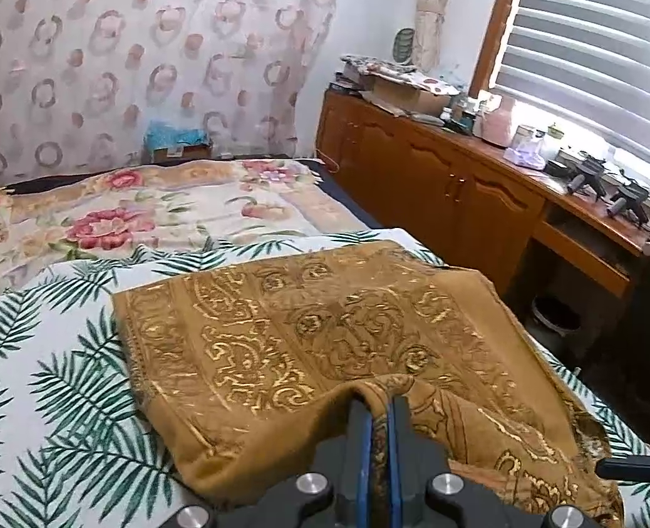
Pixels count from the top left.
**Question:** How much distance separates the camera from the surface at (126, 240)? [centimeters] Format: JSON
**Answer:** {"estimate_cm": 90.0}

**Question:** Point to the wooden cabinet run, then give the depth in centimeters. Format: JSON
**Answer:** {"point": [448, 186], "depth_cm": 150.8}

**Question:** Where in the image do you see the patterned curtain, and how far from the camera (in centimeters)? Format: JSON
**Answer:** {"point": [122, 37], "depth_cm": 144.2}

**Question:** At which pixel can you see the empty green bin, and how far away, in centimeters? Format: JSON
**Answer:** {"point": null, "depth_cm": null}

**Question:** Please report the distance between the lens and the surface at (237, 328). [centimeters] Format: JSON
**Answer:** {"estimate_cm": 27.7}

